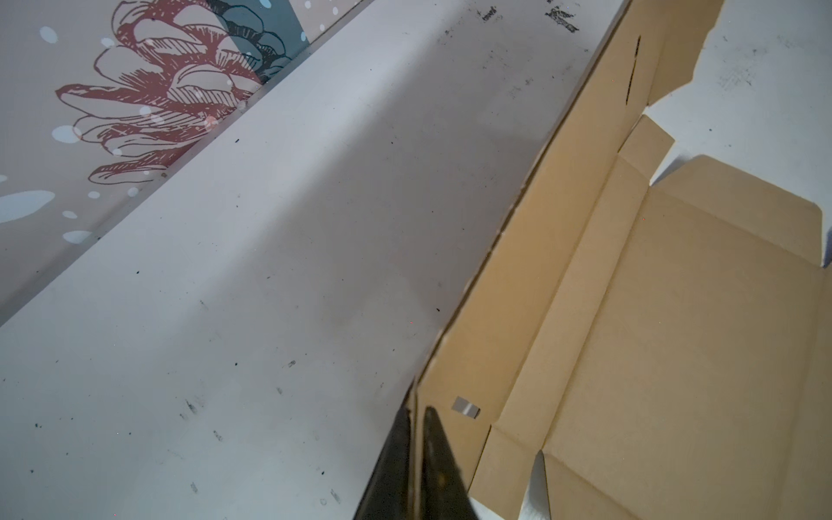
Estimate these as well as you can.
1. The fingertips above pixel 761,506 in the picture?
yes
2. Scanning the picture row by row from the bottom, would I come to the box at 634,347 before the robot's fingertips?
no
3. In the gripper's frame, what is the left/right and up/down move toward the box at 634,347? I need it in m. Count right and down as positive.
[+0.199, +0.103]
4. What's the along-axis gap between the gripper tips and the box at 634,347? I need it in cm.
13.8
